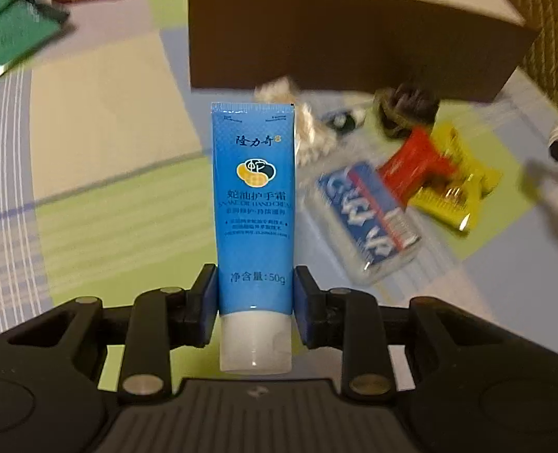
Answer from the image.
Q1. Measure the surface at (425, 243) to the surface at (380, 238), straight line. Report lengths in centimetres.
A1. About 6.1 cm.

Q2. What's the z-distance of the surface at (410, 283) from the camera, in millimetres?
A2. The camera is 275 mm from the surface at (410, 283).

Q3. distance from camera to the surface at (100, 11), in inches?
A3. Depth: 14.6 in.

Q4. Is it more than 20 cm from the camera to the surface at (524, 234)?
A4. Yes

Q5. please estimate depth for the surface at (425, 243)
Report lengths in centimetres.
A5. Somewhere near 29.3 cm.

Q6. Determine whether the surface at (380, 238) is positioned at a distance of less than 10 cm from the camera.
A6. No

